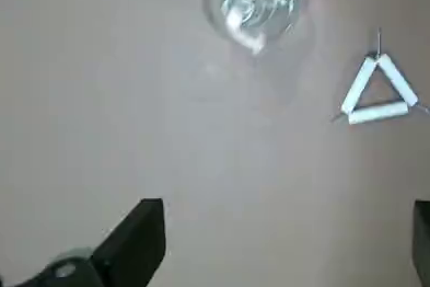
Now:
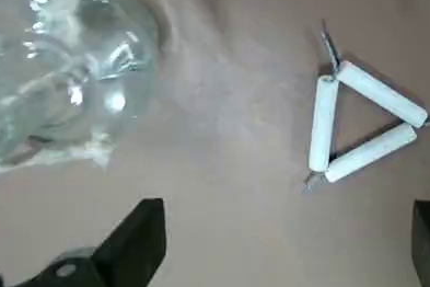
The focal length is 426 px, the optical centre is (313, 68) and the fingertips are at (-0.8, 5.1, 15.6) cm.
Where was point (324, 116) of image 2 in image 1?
[361, 80]
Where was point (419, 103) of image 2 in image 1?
[415, 92]
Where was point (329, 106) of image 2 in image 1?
[366, 76]
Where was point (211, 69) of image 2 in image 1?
[313, 33]
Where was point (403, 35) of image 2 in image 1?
[419, 50]
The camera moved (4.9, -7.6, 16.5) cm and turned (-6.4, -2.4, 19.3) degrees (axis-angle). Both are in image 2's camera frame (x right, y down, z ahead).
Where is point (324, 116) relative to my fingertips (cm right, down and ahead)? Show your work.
Same point in image 1: (361, 80)
Lens distortion: small
Without the rotation = (361, 80) rotated by (6.4, 2.4, -19.3) degrees = (372, 13)
Shift in y = 13 - 116 = -103 px
Pixels from centre = 13 - 68 = -55 px
Depth = (focal length * move down - pixels from centre * move ahead) / shift = (426 * (-7.6) - (-55) * 16.5) / (-103) = (-3237.6 - (-907.5)) / (-103) = -2330.1 / (-103) = 22.6 cm
Right of the camera = (x - centre x) * depth / focal length = (324 - 313) * 22.6 / 426 = 0.6 cm
Down from the camera = (y - centre y) * depth / focal length = (116 - 68) * 22.6 / 426 = 2.5 cm
Offset = (right, down, depth) - fingertips = (0.6, 2.5, 22.6) - (-0.8, 5.1, 15.6) = (1.4, -2.6, 7.0) cm
If I closed now, would that point be between the fingertips? no
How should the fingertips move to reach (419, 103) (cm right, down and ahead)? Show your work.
Same point in image 1: (415, 92)
Lens distortion: small
Without the rotation = (415, 92) rotated by (6.4, 2.4, -19.3) degrees = (428, 7)
Shift in y = 7 - 103 = -96 px
Pixels from centre = 7 - 68 = -61 px
Depth = (focal length * move down - pixels from centre * move ahead) / shift = (426 * (-7.6) - (-61) * 16.5) / (-96) = (-3237.6 - (-1006.5)) / (-96) = -2231.1 / (-96) = 23.2 cm
Right of the camera = (x - centre x) * depth / focal length = (419 - 313) * 23.2 / 426 = 5.8 cm
Down from the camera = (y - centre y) * depth / focal length = (103 - 68) * 23.2 / 426 = 1.9 cm
Offset = (right, down, depth) - fingertips = (5.8, 1.9, 23.2) - (-0.8, 5.1, 15.6) = (6.6, -3.2, 7.6) cm
If I closed now, would that point be between the fingertips? no
